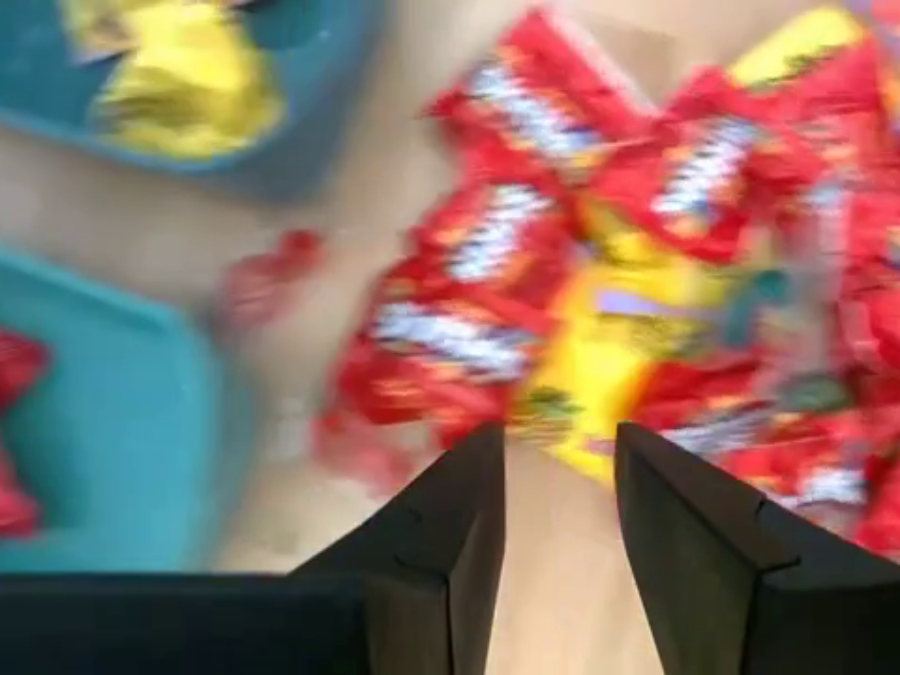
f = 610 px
1. Scanning the image from right to left, would you reach the yellow packet @ (188, 105) before or after the gripper?
After.
2. Is it untrue that the red candy packet @ (546, 94) is not right of the yellow packet @ (188, 105)?
Yes.
